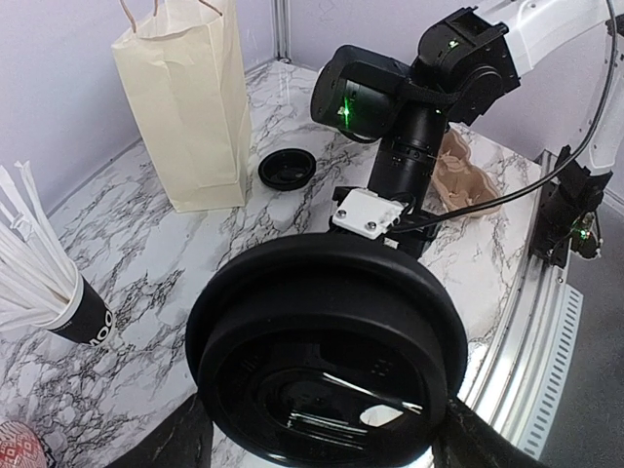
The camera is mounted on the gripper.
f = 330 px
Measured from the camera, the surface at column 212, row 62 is 29.4 cm away.
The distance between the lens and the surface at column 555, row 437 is 27.9 cm.
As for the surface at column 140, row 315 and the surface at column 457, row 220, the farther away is the surface at column 457, row 220.
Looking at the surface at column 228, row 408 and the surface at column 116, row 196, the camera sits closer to the surface at column 228, row 408.
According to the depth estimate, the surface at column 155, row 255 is 42.8 cm from the camera.
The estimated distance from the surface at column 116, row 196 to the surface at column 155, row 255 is 17.0 cm.
